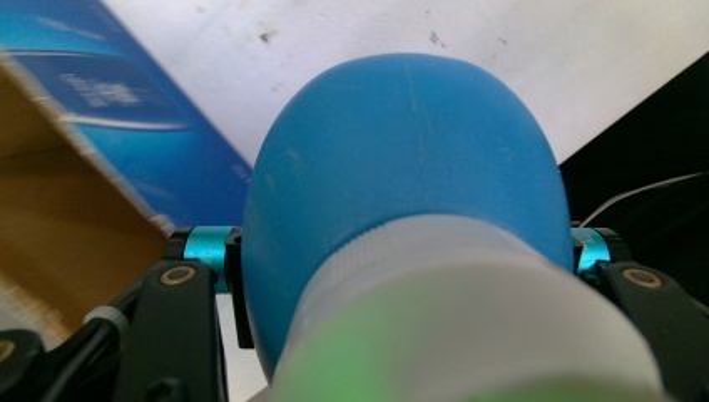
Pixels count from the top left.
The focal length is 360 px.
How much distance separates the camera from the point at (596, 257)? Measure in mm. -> I'd say 97 millimeters.
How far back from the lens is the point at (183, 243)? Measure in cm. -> The depth is 10.1 centimeters.
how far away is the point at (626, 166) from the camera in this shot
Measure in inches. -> Close to 17.0 inches.
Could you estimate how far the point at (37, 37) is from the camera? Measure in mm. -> Roughly 194 millimeters.
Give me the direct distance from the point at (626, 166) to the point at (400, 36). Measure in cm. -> The distance is about 32.6 centimeters.
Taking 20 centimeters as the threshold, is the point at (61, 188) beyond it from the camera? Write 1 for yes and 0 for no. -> 1
